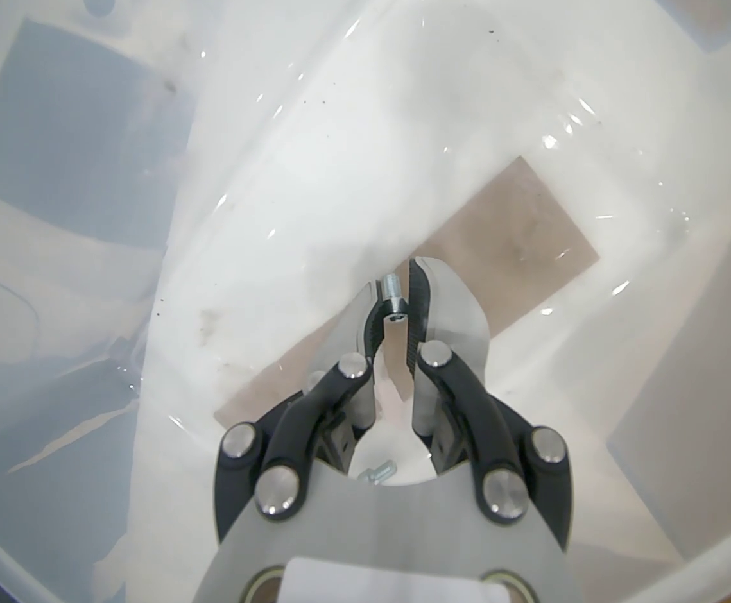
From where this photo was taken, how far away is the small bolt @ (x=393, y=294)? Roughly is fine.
0.11 m

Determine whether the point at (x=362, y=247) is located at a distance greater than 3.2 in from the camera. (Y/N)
Y

